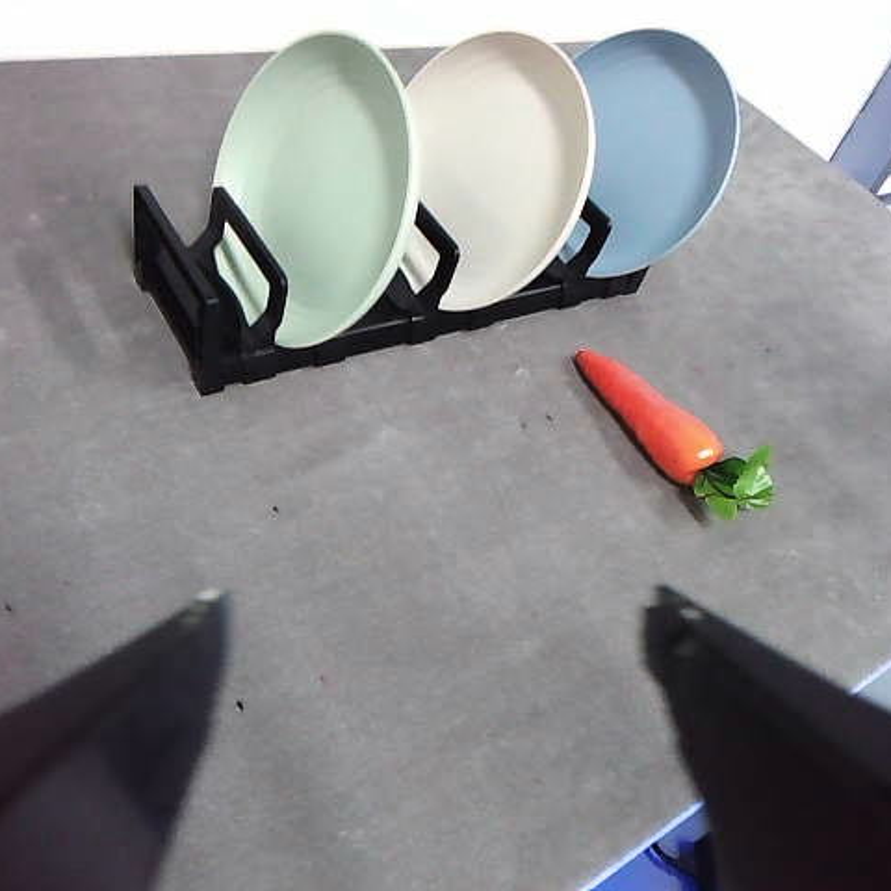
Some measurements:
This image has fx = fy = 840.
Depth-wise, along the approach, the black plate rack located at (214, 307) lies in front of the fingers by 37.2 cm.
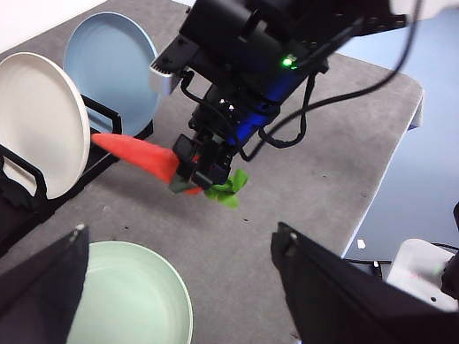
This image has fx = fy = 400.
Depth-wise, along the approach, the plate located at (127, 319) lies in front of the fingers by 25.1 cm.
